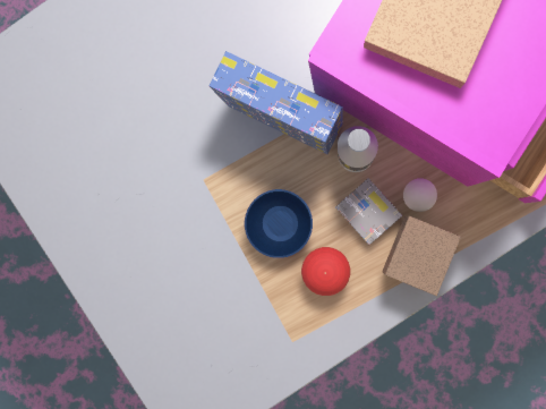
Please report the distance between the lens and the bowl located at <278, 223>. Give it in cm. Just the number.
134

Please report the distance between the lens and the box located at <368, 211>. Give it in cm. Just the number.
131

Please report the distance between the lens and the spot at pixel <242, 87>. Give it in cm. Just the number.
115

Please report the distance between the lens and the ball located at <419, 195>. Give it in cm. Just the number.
128

